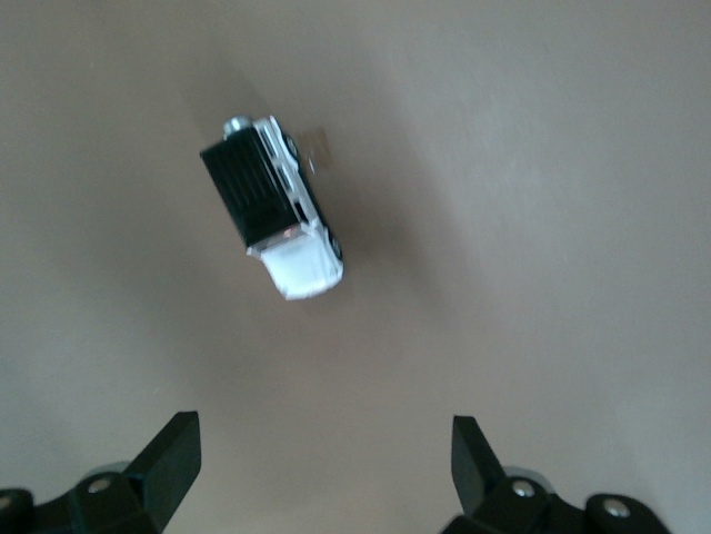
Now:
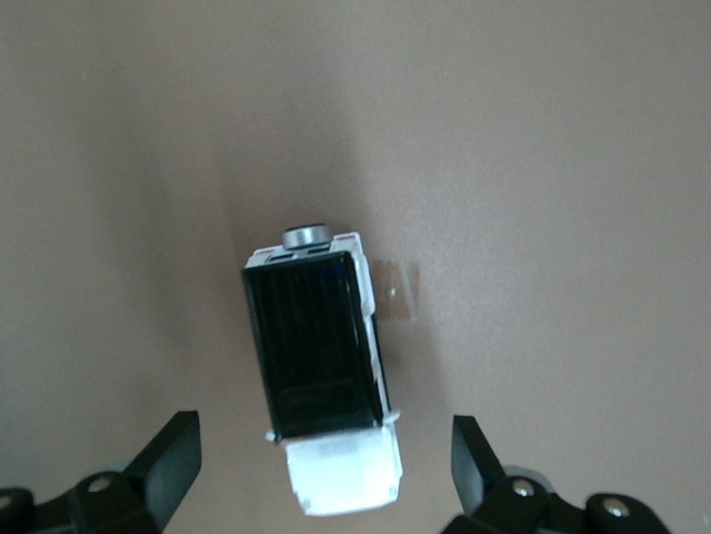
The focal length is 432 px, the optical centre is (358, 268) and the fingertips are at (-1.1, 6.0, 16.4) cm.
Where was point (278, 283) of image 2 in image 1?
[219, 156]
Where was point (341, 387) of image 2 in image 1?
[269, 207]
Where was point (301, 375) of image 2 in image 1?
[246, 205]
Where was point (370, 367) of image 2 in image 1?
[286, 193]
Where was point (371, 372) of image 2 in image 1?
[287, 196]
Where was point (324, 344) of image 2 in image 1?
[254, 183]
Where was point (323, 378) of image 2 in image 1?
[258, 202]
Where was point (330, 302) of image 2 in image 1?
[252, 157]
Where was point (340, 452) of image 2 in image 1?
[293, 254]
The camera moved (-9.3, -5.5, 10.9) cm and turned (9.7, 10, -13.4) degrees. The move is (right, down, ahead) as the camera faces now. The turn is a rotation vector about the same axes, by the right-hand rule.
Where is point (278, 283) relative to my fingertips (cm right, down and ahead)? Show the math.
In image 1: (219, 156)
Lens distortion: small
With the camera's turn undone = (219, 156) rotated by (-9.7, -10, 13.4) degrees = (161, 187)
Shift in x = 161 − 278 = -117 px
Pixels from centre = 161 − 358 = -197 px
Depth = (focal length × move right − pixels from centre × move ahead) ÷ shift = (432 × (-9.3) − (-197) × 10.9) ÷ (-117) = (-4017.6 − (-2147.3)) ÷ (-117) = -1870.3 ÷ (-117) = 16.0 cm
Right of the camera = (x − centre x) × depth ÷ focal length = (278 − 358) × 16.0 ÷ 432 = -3.0 cm
Down from the camera = (y − centre y) × depth ÷ focal length = (283 − 268) × 16.0 ÷ 432 = 0.6 cm
Offset = (right, down, depth) − fingertips = (-3.0, 0.6, 16.0) − (-1.1, 6.0, 16.4) = (-1.9, -5.4, -0.4) cm
If I closed now, would that point be between the fingertips? no
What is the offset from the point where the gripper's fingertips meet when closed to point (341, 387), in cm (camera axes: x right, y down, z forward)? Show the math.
In image 1: (269, 207)
Lens distortion: small
With the camera's turn undone = (269, 207) rotated by (-9.7, -10, 13.4) degrees = (198, 250)
Shift in x = 198 − 341 = -143 px
Pixels from centre = 198 − 358 = -160 px
Depth = (focal length × move right − pixels from centre × move ahead) ÷ shift = (432 × (-9.3) − (-160) × 10.9) ÷ (-143) = (-4017.6 − (-1744)) ÷ (-143) = -2273.6 ÷ (-143) = 15.9 cm
Right of the camera = (x − centre x) × depth ÷ focal length = (341 − 358) × 15.9 ÷ 432 = -0.6 cm
Down from the camera = (y − centre y) × depth ÷ focal length = (387 − 268) × 15.9 ÷ 432 = 4.4 cm
Offset = (right, down, depth) − fingertips = (-0.6, 4.4, 15.9) − (-1.1, 6.0, 16.4) = (0.5, -1.6, -0.5) cm
If I closed now, would that point be between the fingertips? maybe
